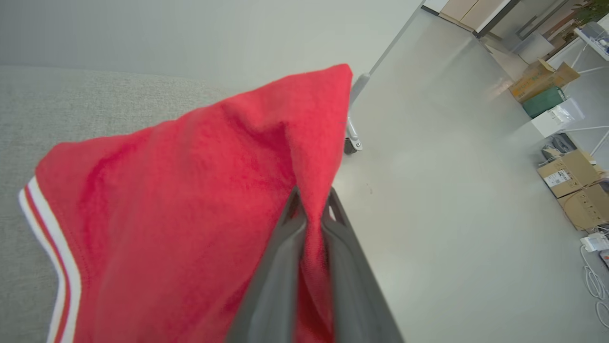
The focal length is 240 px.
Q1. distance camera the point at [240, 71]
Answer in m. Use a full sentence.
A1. The camera is separated from the point at [240, 71] by 0.637 meters.

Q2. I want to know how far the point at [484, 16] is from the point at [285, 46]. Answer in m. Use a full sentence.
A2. The Euclidean distance from the point at [484, 16] to the point at [285, 46] measures 3.087 meters.

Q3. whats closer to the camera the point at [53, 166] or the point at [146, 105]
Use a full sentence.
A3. Measured from the camera, the closer of the point at [53, 166] and the point at [146, 105] is the point at [53, 166].

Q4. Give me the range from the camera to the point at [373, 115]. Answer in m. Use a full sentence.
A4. The depth of the point at [373, 115] is 1.037 meters.

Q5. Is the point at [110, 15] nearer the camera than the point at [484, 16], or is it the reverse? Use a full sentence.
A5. Between the point at [110, 15] and the point at [484, 16], the lens is nearest to the point at [110, 15].

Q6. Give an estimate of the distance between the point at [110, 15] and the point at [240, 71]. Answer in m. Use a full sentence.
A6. The straight-line distance between the point at [110, 15] and the point at [240, 71] is 0.287 meters.

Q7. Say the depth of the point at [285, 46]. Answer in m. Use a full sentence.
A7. The depth at the point at [285, 46] is 0.615 meters.

